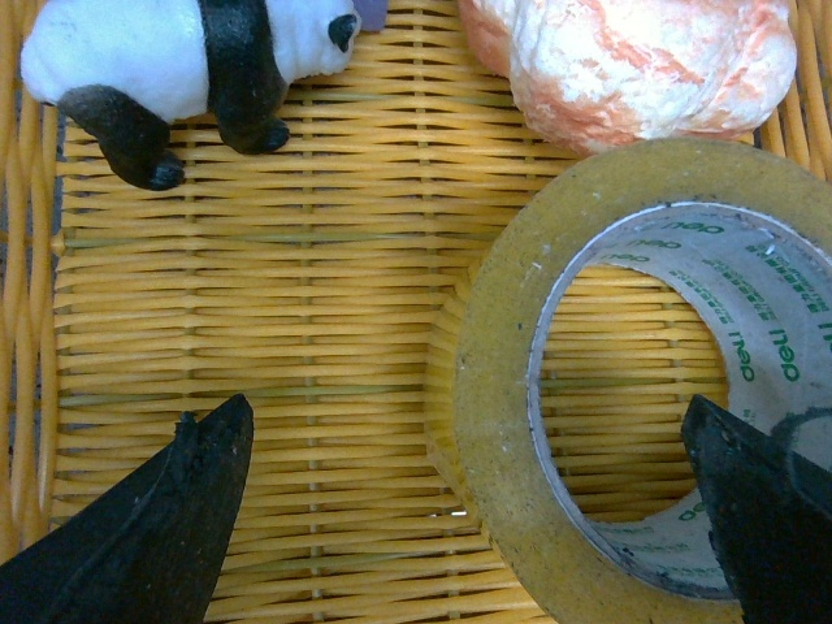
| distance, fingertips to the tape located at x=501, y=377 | 1 centimetre. |
